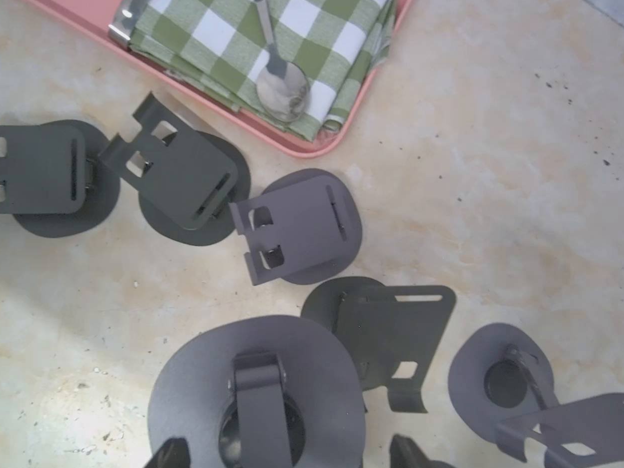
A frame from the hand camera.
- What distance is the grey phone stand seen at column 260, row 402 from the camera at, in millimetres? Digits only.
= 107
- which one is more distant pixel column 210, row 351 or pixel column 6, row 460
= pixel column 6, row 460
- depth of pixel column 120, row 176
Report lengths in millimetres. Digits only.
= 252
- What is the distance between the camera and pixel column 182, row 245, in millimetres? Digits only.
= 253
